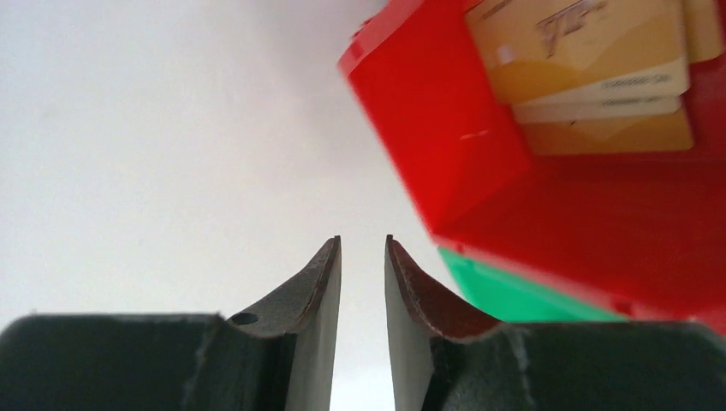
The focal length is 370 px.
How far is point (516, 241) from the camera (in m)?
0.172
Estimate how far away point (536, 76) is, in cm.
18.1
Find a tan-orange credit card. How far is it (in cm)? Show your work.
Pixel: (570, 50)
Edges: (479, 52), (686, 52)
Apparent size = 686 − 479 = 207 px
Real size ≈ 9.5 cm
Distance = focal length × real size ÷ apparent size = 370 × 9.5 ÷ 207 = 17.0 cm
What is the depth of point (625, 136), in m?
0.160
